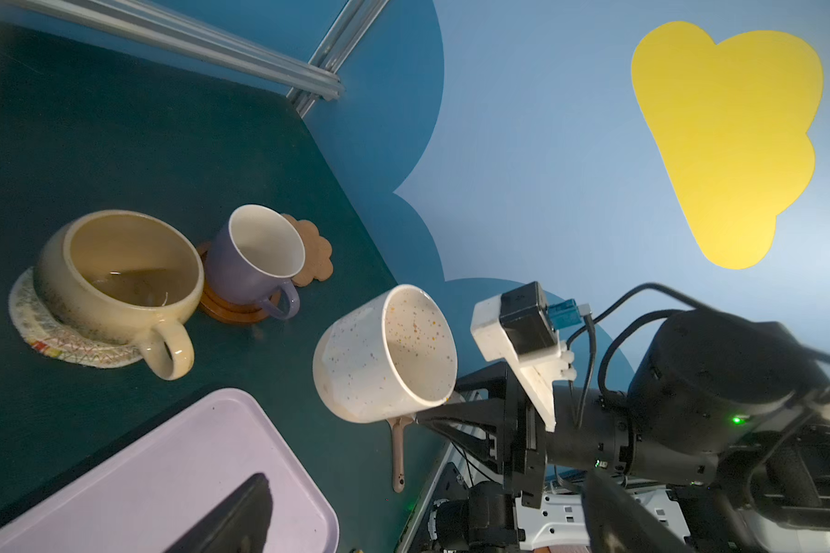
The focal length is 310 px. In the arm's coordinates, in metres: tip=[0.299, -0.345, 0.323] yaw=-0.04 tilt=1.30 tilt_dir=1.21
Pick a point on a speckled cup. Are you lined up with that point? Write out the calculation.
Speckled cup: at (384, 361)
Where the gripper would land if it went straight down: (142, 546)
Error right in the image ≈ 0.044 m
Error up in the image ≈ 0.086 m
Image right, in the arm's axes = (cos(yaw), sin(yaw)) = (cos(-0.04), sin(-0.04)) = (0.999, -0.040)
Image up, in the arm's axes = (-sin(yaw), cos(yaw)) = (0.040, 0.999)
Move = error right × image right + error up × image up = 0.044 × (0.999, -0.040) + 0.086 × (0.040, 0.999) = (0.047, 0.084) m
Goal = tip + move = (0.299, -0.345) + (0.047, 0.084) = (0.346, -0.261) m
Length of the move = √(0.047² + 0.084²) = 0.096 m
Lined up (within 0.02 m)? 0.096 ≥ 0.02, so no
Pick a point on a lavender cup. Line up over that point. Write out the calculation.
Lavender cup: at (240, 263)
Where the gripper would land if it went straight down: (142, 546)
Error right in the image ≈ -0.037 m, ignoring height (the point only appears right of the landing spot because of the viewpoint)
Error up in the image ≈ 0.221 m
Image right, in the arm's axes = (cos(yaw), sin(yaw)) = (cos(-0.04), sin(-0.04)) = (0.999, -0.040)
Image up, in the arm's axes = (-sin(yaw), cos(yaw)) = (0.040, 0.999)
Move = error right × image right + error up × image up = -0.037 × (0.999, -0.040) + 0.221 × (0.040, 0.999) = (-0.028, 0.222) m
Goal = tip + move = (0.299, -0.345) + (-0.028, 0.222) = (0.271, -0.123) m
Length of the move = √((-0.028)² + 0.222²) = 0.224 m
Already lined up (within 0.02 m)? 0.224 ≥ 0.02, so no
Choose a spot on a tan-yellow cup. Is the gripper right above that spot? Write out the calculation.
Tan-yellow cup: at (117, 275)
Where the gripper would land if it went straight down: (142, 546)
Error right in the image ≈ -0.115 m
Error up in the image ≈ 0.193 m
Image right, in the arm's axes = (cos(yaw), sin(yaw)) = (cos(-0.04), sin(-0.04)) = (0.999, -0.040)
Image up, in the arm's axes = (-sin(yaw), cos(yaw)) = (0.040, 0.999)
Move = error right × image right + error up × image up = -0.115 × (0.999, -0.040) + 0.193 × (0.040, 0.999) = (-0.107, 0.197) m
Goal = tip + move = (0.299, -0.345) + (-0.107, 0.197) = (0.192, -0.148) m
Length of the move = √((-0.107)² + 0.197²) = 0.224 m
Lined up (within 0.02 m)? 0.224 ≥ 0.02, so no
